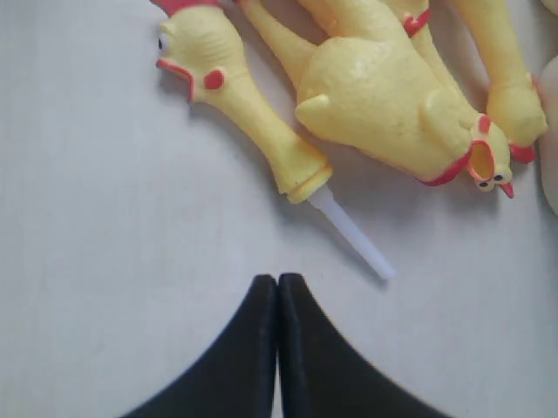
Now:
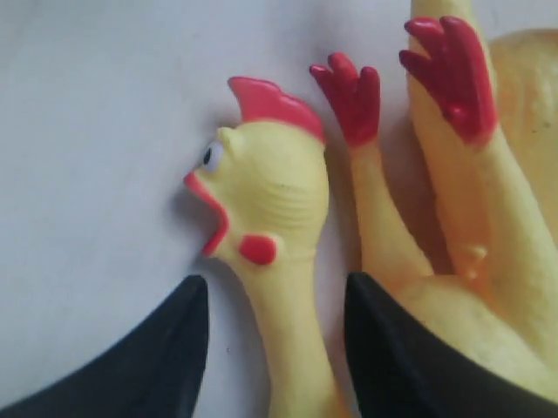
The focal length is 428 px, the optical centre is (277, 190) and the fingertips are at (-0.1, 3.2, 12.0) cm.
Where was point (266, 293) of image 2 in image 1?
[231, 102]
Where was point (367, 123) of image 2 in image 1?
out of view
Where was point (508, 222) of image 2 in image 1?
out of view
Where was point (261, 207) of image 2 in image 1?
[202, 54]
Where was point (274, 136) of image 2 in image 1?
[188, 13]
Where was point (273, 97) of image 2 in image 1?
out of view
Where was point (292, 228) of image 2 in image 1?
[224, 58]
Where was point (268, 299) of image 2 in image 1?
[233, 104]
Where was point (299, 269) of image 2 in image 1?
[242, 80]
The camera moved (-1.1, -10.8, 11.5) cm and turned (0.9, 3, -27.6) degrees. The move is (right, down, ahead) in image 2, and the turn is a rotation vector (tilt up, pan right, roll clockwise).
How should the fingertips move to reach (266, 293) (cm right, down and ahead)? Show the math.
Match in image 1: (231, 102)
Lens distortion: small
Corrected for the turn = (231, 102) rotated by (-0.9, -3, 27.6) degrees = (254, 92)
Shift in y = 92 − 293 = -201 px
Pixels from centre = 92 − 190 = -98 px
Depth = (focal length × move down − pixels from centre × move ahead) ÷ shift = (428 × (-10.8) − (-98) × 11.5) ÷ (-201) = (-4622.4 − (-1127)) ÷ (-201) = -3495.4 ÷ (-201) = 17.4 cm
Right of the camera = (x − centre x) × depth ÷ focal length = (266 − 277) × 17.4 ÷ 428 = -0.4 cm
Down from the camera = (y − centre y) × depth ÷ focal length = (293 − 190) × 17.4 ÷ 428 = 4.2 cm
From the fingertips = (right, down, depth) − fingertips = (-0.4, 4.2, 17.4) − (-0.1, 3.2, 12.0) = (-0.3, 1.0, 5.4) cm
Would the fingertips close on that exact spot? no
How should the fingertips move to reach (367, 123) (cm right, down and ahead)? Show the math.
Match in image 1: out of view, so can't triangulate
Depth ≈ 17.9 cm
Right of the camera = (x − centre x) × depth ÷ focal length = (367 − 277) × 17.9 ÷ 428 = 3.8 cm
Down from the camera = (y − centre y) × depth ÷ focal length = (123 − 190) × 17.9 ÷ 428 = -2.8 cm
From the fingertips = (right, down, depth) − fingertips = (3.8, -2.8, 17.9) − (-0.1, 3.2, 12.0) = (3.9, -6.0, 5.9) cm
Would the fingertips close on that exact spot? no
